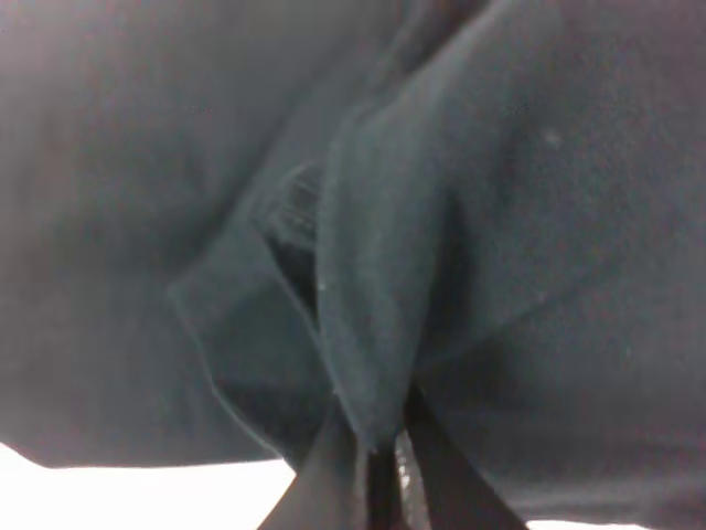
how far is point (60,511) from point (8,479) in real life
A) 2 in B) 1 in
B
Depth reading at point (8,479)?
A) 6 in B) 11 in
B
Compute the depth of point (27,512) in camera coordinates.
A) 6 in B) 12 in C) 4 in
B
